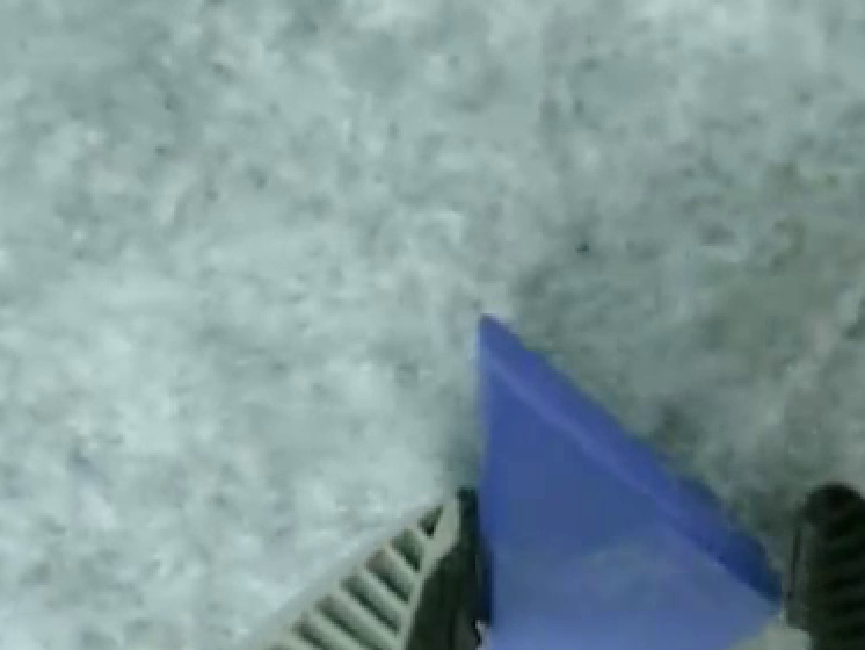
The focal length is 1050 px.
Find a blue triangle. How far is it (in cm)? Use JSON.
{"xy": [578, 530], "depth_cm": 11.9}
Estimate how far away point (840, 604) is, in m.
0.103
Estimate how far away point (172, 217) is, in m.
0.114
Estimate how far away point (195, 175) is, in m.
0.113
